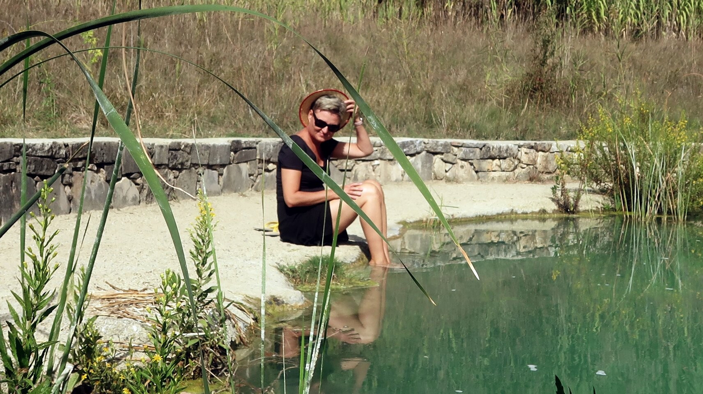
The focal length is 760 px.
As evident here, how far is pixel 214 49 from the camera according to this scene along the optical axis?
9500 mm

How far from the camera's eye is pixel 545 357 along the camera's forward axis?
3.41 m

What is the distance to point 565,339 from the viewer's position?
144 inches

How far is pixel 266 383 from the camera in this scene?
3.02 m

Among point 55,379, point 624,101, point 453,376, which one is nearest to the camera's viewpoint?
point 55,379

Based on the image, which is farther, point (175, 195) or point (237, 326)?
point (175, 195)

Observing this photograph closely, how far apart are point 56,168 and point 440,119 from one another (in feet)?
16.6

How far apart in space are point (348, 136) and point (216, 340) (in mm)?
5353

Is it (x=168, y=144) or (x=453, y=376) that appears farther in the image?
(x=168, y=144)

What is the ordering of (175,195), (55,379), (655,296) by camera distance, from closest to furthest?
(55,379) < (655,296) < (175,195)

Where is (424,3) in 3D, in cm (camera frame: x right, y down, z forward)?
(126, -334, 1302)

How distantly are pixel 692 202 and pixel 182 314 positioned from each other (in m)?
5.81

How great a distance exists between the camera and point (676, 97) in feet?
37.4

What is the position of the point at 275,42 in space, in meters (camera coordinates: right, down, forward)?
(-1.02, -2.08, 10.16)

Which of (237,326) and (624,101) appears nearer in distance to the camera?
(237,326)

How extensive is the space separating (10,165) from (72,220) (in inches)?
24.1

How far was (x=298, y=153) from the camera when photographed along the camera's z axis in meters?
0.89

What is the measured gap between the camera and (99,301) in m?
3.28

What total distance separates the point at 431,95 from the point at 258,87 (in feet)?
7.66

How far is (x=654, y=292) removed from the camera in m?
4.57

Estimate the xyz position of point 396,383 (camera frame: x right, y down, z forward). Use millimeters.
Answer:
(185, 761, 3094)

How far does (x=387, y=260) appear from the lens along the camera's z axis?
5.18m

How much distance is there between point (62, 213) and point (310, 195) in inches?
82.5
